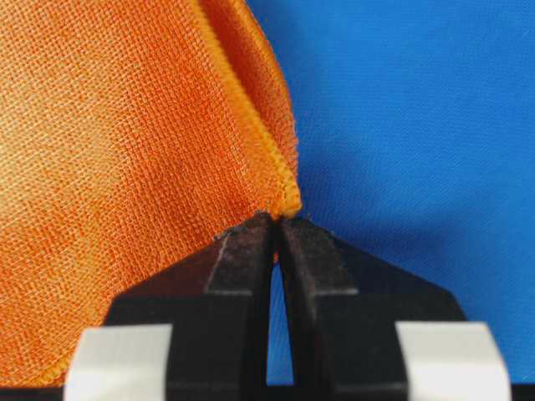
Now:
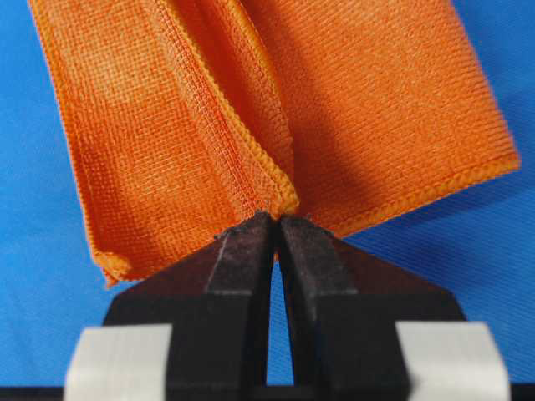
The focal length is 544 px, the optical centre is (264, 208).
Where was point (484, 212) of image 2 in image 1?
out of view
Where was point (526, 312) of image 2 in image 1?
out of view
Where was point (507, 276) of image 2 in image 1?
out of view
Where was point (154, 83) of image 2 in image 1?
out of view
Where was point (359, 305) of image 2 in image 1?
on the gripper
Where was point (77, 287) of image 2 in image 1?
out of view
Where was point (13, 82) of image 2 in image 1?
out of view
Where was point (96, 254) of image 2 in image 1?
out of view
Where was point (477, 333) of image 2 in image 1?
on the gripper
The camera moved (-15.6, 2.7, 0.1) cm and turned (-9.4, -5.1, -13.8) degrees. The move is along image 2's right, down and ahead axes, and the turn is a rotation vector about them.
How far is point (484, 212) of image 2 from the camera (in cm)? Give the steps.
In image 1: out of view, so can't triangulate
Depth by eye ≈ 18.9 cm
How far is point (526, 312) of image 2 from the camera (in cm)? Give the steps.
In image 1: out of view, so can't triangulate
Depth by eye ≈ 18.2 cm
